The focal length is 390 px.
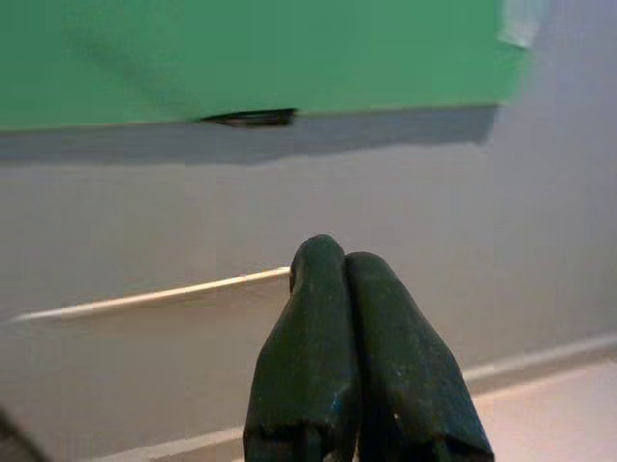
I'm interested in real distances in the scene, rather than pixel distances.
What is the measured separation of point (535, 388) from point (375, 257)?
0.920 meters

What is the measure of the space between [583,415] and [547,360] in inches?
4.48

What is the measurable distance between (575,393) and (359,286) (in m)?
0.962

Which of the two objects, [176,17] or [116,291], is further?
[116,291]

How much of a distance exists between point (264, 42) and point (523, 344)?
0.795 metres

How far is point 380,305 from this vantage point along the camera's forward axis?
6.8 centimetres

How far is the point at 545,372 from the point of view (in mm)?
840

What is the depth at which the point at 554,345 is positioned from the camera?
2.787 feet

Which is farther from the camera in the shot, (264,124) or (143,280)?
(143,280)

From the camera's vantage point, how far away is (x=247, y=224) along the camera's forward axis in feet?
1.382

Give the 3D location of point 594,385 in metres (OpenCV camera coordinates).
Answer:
(0.594, 0.327, 0.814)

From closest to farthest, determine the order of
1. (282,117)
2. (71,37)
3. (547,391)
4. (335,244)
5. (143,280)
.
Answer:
(335,244) → (71,37) → (282,117) → (143,280) → (547,391)

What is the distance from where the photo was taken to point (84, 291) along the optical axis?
422 millimetres

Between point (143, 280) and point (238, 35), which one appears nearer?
point (238, 35)

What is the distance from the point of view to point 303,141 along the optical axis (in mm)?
376

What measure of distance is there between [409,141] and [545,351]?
0.679 meters

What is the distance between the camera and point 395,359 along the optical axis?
5.9cm

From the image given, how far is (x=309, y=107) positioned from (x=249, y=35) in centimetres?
7.9

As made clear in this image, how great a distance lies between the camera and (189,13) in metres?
0.278

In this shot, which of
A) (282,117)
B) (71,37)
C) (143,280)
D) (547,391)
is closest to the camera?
(71,37)

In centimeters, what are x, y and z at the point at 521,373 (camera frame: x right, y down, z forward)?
(44.4, 30.6, 82.1)

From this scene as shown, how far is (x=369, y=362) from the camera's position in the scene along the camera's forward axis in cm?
6.0

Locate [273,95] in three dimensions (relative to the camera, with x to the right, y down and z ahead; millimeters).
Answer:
(-32, -114, 332)
